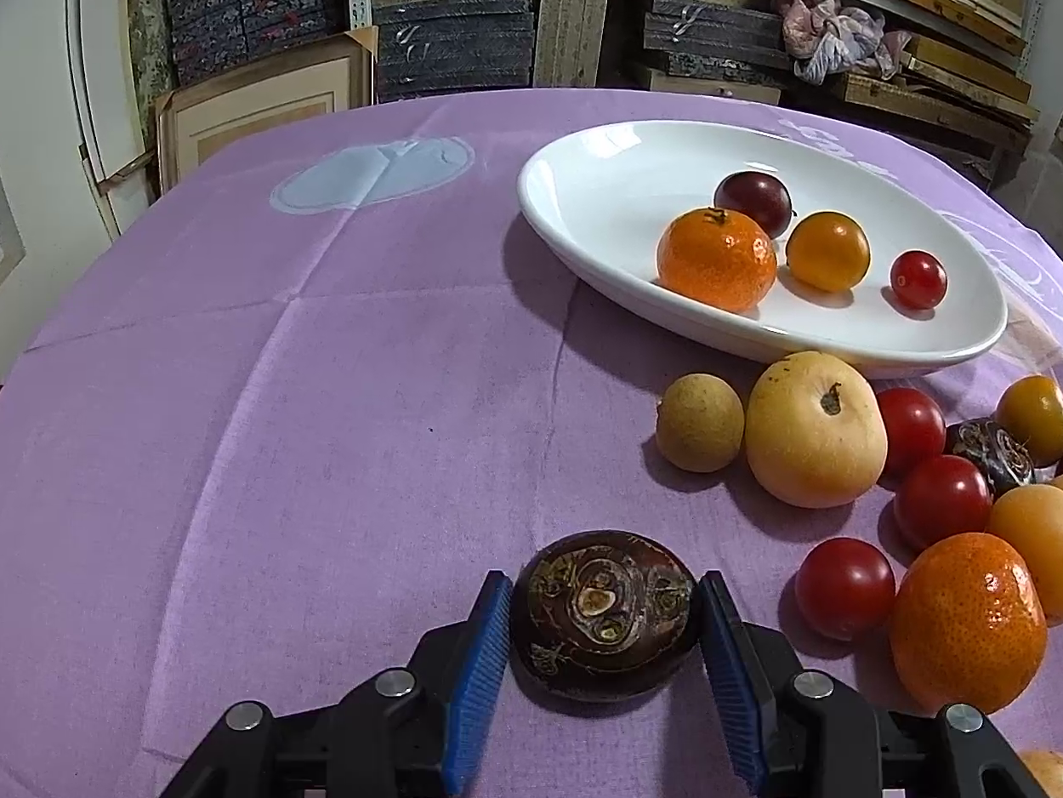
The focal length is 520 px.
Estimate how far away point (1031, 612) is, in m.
0.090
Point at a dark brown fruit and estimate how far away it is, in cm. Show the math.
Location: (605, 623)
Edge pixels: (510, 616), (698, 616)
Size in the image = 698 - 510 = 188 px
Real size ≈ 4.1 cm
Distance = focal length * real size / size in the image = 520 * 4.1 / 188 = 11.3 cm
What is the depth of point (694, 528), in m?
0.149
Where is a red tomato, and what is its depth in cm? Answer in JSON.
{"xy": [847, 584], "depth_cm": 11.5}
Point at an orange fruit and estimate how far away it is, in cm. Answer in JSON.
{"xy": [965, 626], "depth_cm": 9.2}
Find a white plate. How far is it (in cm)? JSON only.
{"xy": [601, 192], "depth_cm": 26.2}
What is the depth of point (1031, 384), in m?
0.162
